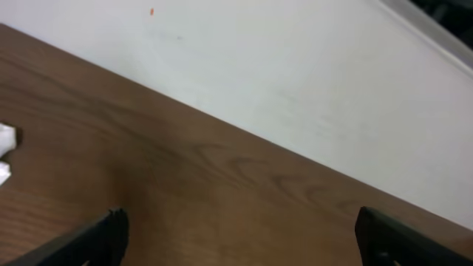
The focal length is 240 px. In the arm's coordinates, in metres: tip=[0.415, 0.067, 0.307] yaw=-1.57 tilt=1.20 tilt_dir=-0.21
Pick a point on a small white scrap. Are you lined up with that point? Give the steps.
Small white scrap: at (7, 130)
Where the gripper would land if it went straight down: below the picture
Gap right in the picture ≈ -0.204 m
Gap up in the picture ≈ 0.173 m
Picture right, in the arm's axes = (cos(yaw), sin(yaw)) = (cos(-1.57), sin(-1.57)) = (0.001, -1.000)
Picture up, in the arm's axes = (-sin(yaw), cos(yaw)) = (1.000, 0.001)
Move = gap right × picture right + gap up × picture up = -0.204 × (0.001, -1.000) + 0.173 × (1.000, 0.001) = (0.173, 0.204) m
New position = tip + move = (0.415, 0.067) + (0.173, 0.204) = (0.588, 0.271) m
Length of the move = √(0.173² + 0.204²) = 0.267 m
Lined up (within 0.02 m)? 0.267 ≥ 0.02, so no
